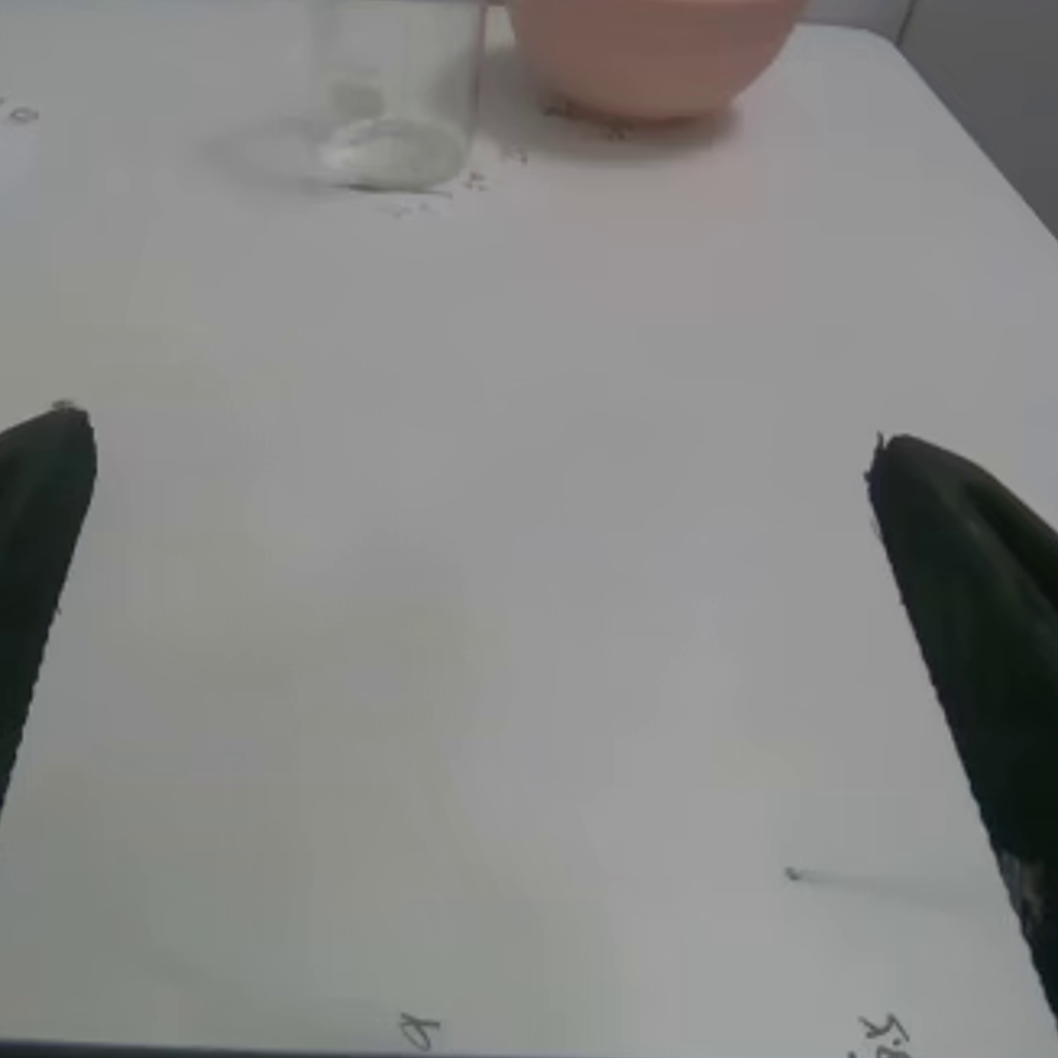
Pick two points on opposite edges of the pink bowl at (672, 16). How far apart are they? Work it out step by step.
Actual size ≈ 12.6 cm
Edges: (512, 16), (800, 16)
Size in the image = 800 - 512 = 288 px
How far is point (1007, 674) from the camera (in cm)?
9.3
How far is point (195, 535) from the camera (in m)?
0.30
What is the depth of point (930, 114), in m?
0.55
